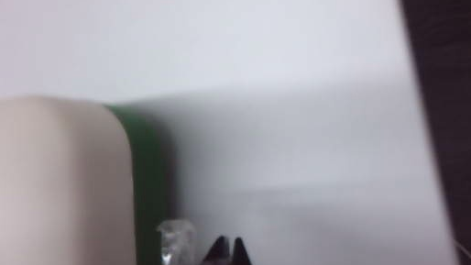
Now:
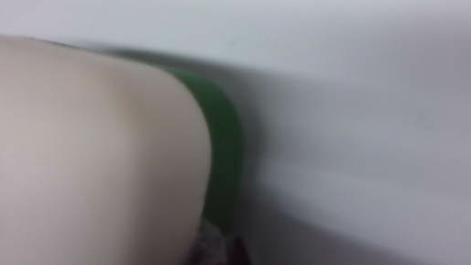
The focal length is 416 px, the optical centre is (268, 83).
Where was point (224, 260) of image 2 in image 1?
on the gripper
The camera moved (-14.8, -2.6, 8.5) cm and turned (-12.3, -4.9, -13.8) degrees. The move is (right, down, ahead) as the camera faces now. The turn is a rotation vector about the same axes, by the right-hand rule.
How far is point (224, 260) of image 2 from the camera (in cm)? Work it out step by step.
Same point in image 1: it moves with the camera, so can't triangulate
Depth by eye ~ 8.8 cm
